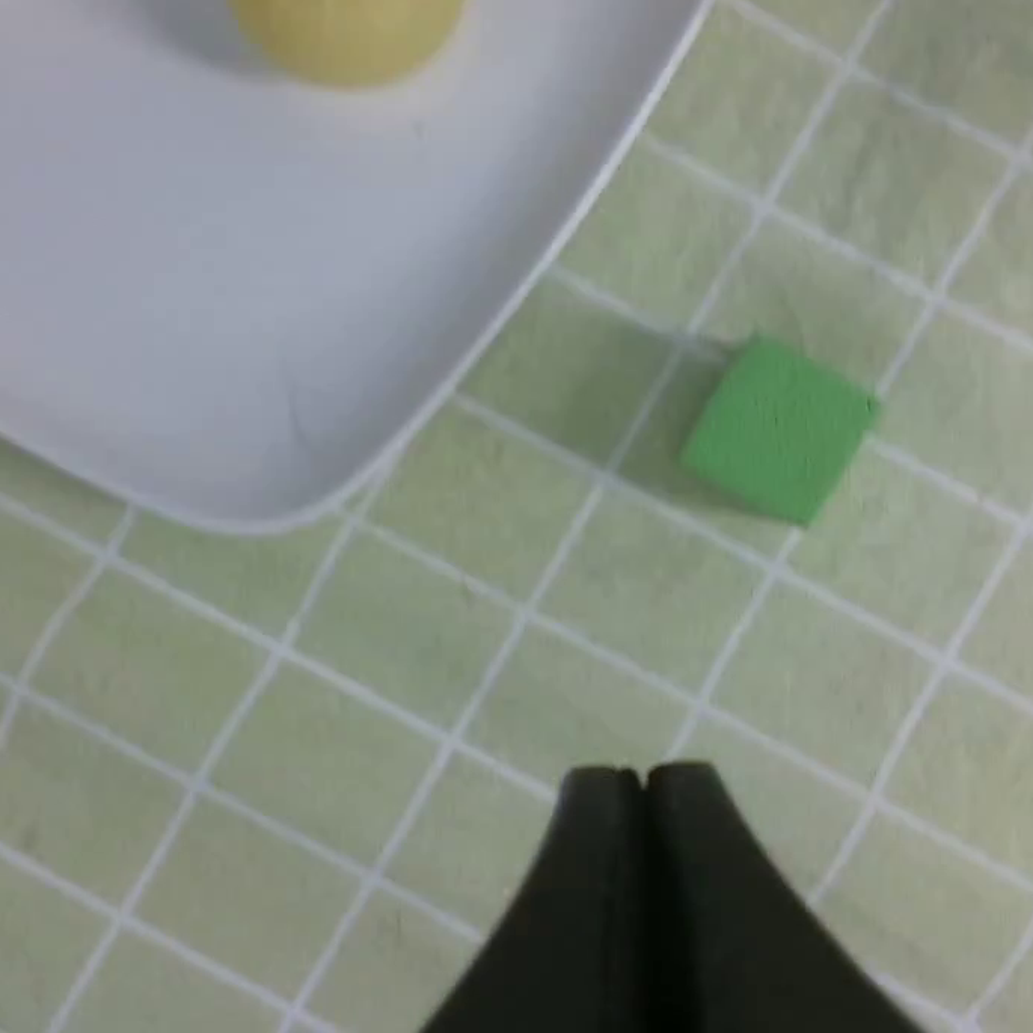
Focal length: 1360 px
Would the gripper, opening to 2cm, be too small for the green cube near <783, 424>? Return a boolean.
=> true
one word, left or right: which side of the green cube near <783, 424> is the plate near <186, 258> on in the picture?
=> left
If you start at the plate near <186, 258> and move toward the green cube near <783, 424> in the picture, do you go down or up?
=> down
